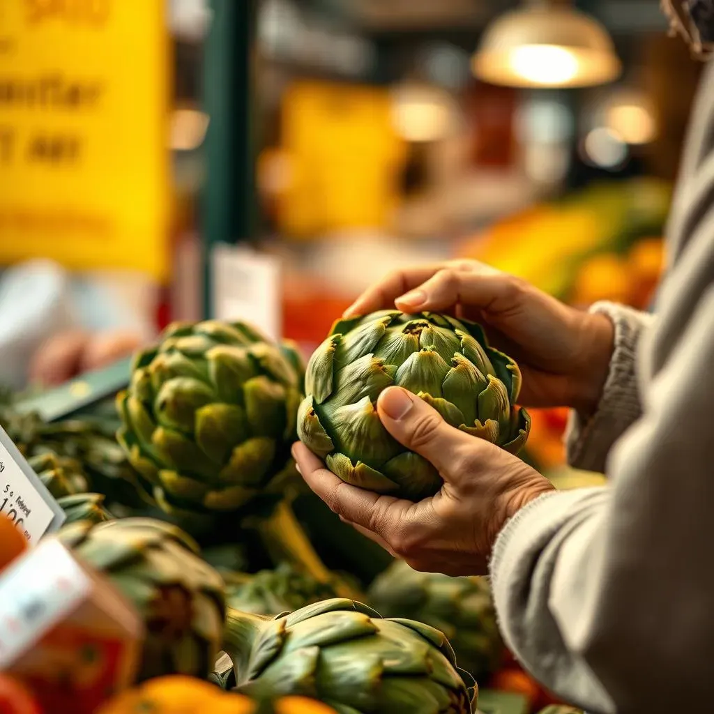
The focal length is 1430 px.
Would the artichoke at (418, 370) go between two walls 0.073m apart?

No.

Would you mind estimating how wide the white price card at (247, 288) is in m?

0.056

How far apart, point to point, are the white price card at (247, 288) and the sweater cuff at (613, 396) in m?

0.345

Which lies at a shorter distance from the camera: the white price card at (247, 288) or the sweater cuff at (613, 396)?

sweater cuff

